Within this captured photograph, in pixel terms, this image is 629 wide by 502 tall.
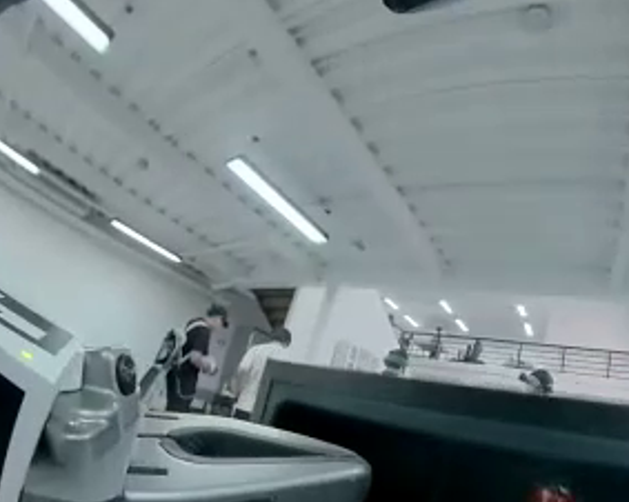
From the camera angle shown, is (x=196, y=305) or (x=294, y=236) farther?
(x=196, y=305)

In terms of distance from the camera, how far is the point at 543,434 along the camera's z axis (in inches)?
5.26

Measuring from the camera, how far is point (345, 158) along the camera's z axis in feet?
11.414

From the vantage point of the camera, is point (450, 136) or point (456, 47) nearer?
point (456, 47)

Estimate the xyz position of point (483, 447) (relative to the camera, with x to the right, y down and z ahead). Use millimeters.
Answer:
(91, 114, 156)

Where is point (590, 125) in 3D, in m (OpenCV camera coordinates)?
(1.828, -1.065, 1.905)

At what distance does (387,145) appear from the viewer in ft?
10.179

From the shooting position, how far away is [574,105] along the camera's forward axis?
6.148 feet

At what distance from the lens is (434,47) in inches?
84.11

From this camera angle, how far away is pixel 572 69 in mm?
1706

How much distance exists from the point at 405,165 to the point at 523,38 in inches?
63.13

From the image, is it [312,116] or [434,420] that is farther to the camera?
[312,116]

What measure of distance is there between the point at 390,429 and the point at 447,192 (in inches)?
132.93

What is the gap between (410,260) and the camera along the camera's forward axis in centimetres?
462.7

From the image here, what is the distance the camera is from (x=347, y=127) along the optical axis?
10.030 ft

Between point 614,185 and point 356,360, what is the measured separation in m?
4.084

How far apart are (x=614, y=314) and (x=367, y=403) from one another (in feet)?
15.733

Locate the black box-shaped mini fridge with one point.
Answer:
[423,445]
